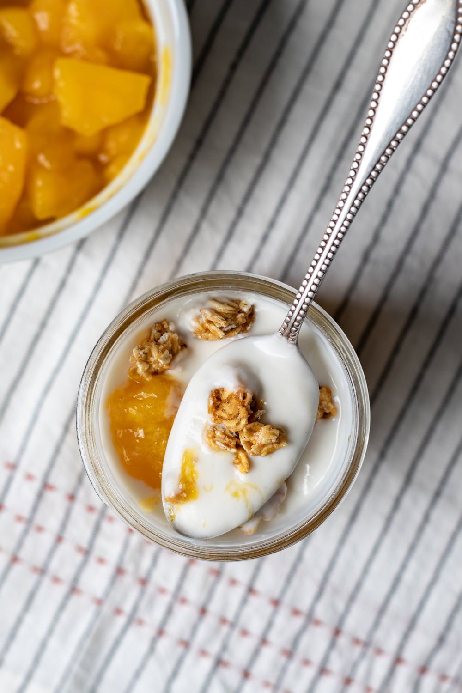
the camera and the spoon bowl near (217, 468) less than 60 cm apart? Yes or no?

yes

